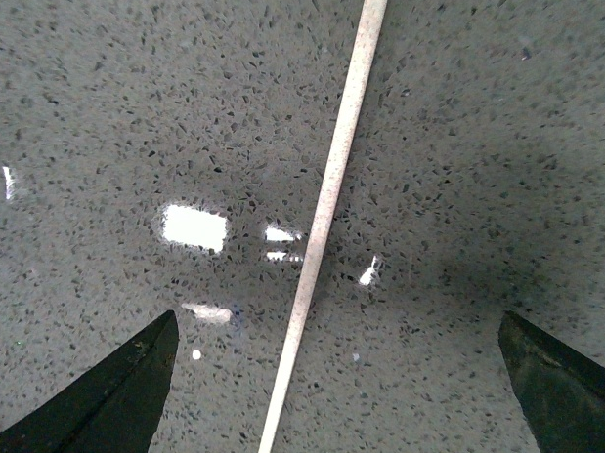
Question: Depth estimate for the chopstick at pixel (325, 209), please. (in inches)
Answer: 5.5 inches

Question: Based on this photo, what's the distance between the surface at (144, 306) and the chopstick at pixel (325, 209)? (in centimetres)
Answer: 8.4 centimetres

